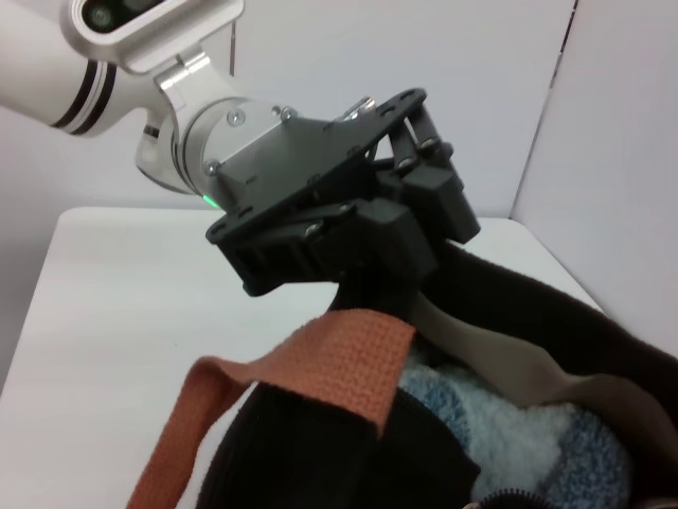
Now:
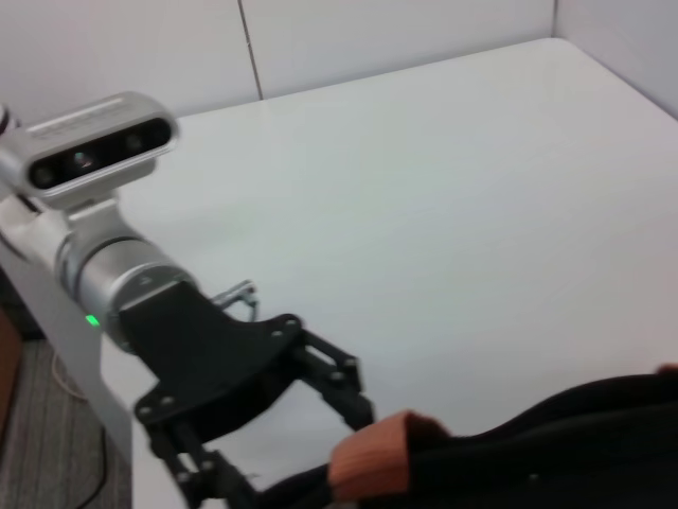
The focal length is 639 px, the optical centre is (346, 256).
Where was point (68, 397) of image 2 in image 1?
out of view
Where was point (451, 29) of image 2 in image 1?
hidden
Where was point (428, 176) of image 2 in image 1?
hidden
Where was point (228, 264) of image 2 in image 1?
[155, 377]
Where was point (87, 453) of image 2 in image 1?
out of view
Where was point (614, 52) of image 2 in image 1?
[573, 250]
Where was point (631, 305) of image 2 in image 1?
out of view
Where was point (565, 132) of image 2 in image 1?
hidden
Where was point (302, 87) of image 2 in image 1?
hidden
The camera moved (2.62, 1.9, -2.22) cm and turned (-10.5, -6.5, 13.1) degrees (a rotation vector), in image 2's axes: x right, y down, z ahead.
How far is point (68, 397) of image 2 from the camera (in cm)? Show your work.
In image 1: out of view, so can't triangulate
Depth ≈ 152.4 cm
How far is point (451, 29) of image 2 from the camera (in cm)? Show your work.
In image 1: hidden, so can't triangulate
Depth ≈ 83.1 cm
